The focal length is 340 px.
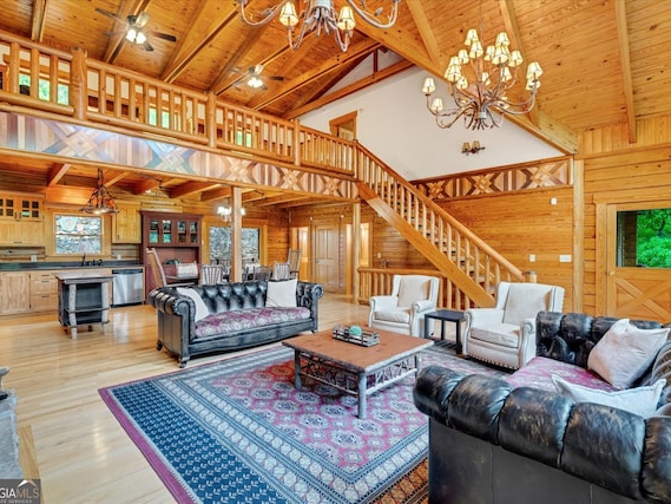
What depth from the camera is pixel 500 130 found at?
640 centimetres

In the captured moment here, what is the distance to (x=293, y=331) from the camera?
4.88 metres

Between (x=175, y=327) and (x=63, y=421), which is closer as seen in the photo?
(x=63, y=421)

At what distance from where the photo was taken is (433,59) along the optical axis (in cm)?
519

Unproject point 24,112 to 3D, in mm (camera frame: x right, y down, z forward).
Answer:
(-3456, -1548, 3900)

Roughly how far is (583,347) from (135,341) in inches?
209

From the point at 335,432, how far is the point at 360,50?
307 inches

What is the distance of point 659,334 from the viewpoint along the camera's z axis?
2142mm

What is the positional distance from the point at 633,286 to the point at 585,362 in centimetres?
347

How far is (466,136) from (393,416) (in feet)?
19.5

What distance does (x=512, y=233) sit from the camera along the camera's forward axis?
633 centimetres

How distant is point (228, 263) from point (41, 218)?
4.22 m

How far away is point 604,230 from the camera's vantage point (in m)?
5.33

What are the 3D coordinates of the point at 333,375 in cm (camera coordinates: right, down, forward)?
(-2, 122, 340)

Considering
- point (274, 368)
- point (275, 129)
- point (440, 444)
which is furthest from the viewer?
point (275, 129)

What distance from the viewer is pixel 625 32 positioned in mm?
3801

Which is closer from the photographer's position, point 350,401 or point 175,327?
point 350,401

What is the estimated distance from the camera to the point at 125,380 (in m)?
3.50

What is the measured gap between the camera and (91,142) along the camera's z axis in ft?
14.2

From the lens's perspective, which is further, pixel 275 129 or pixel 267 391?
pixel 275 129

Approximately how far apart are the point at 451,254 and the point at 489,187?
1.61m

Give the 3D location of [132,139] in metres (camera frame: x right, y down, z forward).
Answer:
(-2.70, -1.50, 4.65)

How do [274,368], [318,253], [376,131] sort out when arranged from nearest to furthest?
[274,368] → [376,131] → [318,253]
